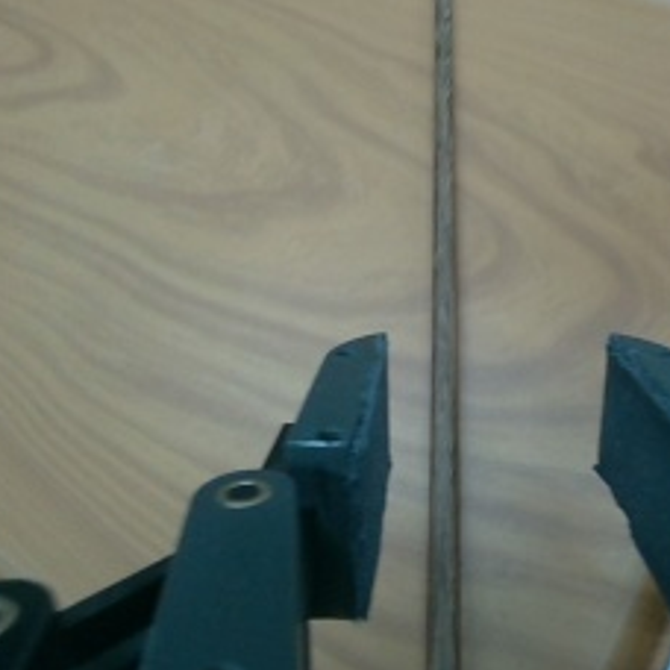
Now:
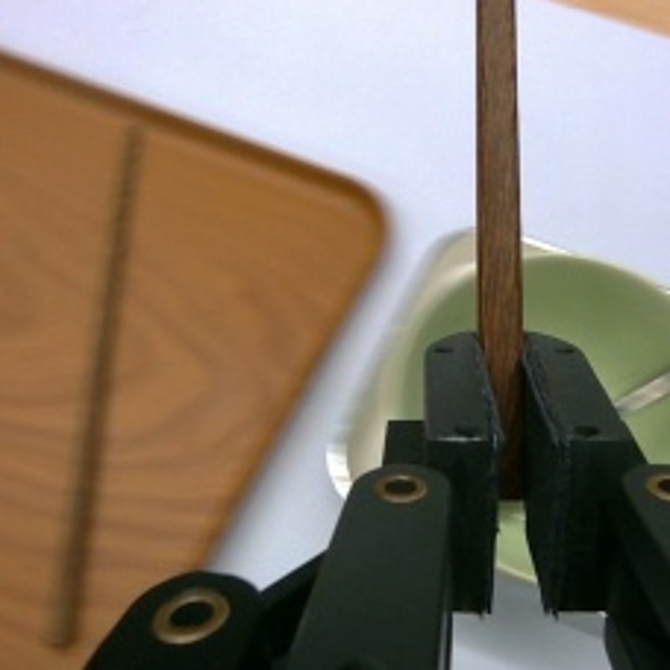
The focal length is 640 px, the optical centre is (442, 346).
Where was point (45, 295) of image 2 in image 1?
[352, 158]
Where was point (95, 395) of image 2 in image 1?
[441, 301]
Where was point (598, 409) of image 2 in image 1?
on the gripper
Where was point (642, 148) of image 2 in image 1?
out of view
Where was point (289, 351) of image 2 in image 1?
out of view
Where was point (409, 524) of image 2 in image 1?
on the gripper
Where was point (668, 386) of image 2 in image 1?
out of view
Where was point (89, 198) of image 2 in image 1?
[396, 31]
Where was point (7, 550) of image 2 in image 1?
hidden
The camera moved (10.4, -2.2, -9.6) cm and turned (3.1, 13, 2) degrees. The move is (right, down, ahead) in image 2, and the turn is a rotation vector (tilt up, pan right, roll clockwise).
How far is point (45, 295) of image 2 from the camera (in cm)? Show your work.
Match in image 1: (352, 158)
Lens distortion: small
Corrected for the turn = (352, 158) rotated by (-3.1, -13, -2) degrees = (192, 191)
Shift in x = 192 - 45 = 147 px
Pixels from centre = 192 - 442 = -250 px
Depth = (focal length * move right - pixels from centre * move ahead) / shift = (640 * 10.4 - (-250) * (-9.6)) / 147 = (6656 - 2400) / 147 = 4256 / 147 = 29.0 cm
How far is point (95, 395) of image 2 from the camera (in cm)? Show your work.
Match in image 1: (441, 301)
Lens distortion: small
Corrected for the turn = (441, 301) rotated by (-3.1, -13, -2) degrees = (292, 338)
Shift in x = 292 - 95 = 197 px
Pixels from centre = 292 - 442 = -150 px
Depth = (focal length * move right - pixels from centre * move ahead) / shift = (640 * 10.4 - (-150) * (-9.6)) / 197 = (6656 - 1440) / 197 = 5216 / 197 = 26.5 cm
